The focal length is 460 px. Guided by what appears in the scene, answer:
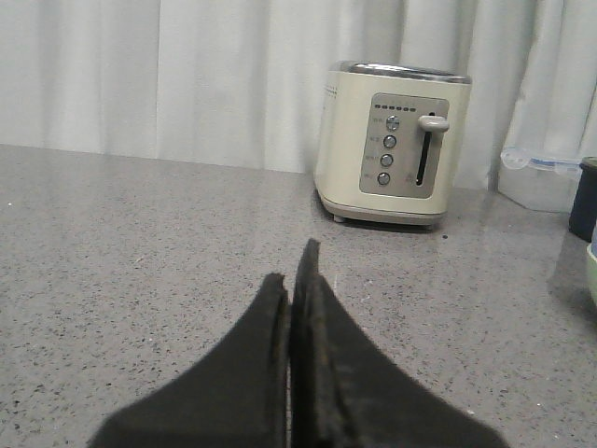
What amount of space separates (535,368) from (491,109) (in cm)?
54.0

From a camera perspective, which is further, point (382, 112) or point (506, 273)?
point (382, 112)

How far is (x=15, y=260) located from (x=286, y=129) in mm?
473

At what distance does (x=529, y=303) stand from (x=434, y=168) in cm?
17.6

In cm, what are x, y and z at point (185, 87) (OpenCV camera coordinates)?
(-18.2, -18.5, 73.4)

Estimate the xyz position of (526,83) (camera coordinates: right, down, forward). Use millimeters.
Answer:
(364, -192, 739)

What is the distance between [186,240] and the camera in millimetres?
448

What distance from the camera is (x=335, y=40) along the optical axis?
0.717 meters

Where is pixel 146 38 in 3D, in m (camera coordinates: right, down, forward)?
(-0.235, -0.254, 0.712)

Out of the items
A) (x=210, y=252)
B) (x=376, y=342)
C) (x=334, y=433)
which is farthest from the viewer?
(x=210, y=252)

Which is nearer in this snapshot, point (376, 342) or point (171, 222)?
point (376, 342)

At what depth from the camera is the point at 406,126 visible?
1.600ft

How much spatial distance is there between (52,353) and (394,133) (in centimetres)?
36.8

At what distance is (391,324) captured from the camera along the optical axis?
33.1cm

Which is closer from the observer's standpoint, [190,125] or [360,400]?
[360,400]

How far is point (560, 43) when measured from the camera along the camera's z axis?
0.732 meters

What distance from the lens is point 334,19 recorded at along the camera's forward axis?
0.708m

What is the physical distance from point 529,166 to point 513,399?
500 mm

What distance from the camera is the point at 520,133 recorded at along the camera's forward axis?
2.509 ft

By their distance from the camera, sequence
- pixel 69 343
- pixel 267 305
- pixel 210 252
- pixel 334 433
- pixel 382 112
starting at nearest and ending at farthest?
pixel 334 433 < pixel 267 305 < pixel 69 343 < pixel 210 252 < pixel 382 112

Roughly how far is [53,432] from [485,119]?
2.367 feet

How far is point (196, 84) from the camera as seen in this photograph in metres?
0.733

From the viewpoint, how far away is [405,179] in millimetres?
505
